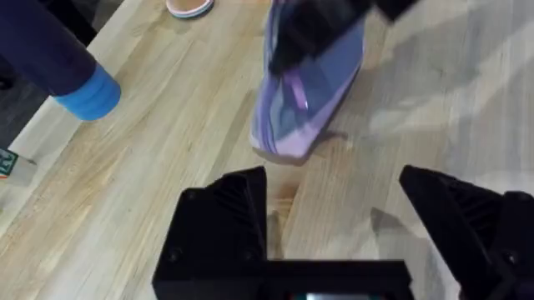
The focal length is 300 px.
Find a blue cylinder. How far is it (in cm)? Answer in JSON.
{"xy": [88, 92], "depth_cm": 39.0}
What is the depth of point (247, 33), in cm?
45.7
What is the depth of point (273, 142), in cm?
30.6
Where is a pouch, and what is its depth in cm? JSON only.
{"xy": [304, 99], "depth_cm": 28.9}
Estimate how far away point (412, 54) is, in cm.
39.5
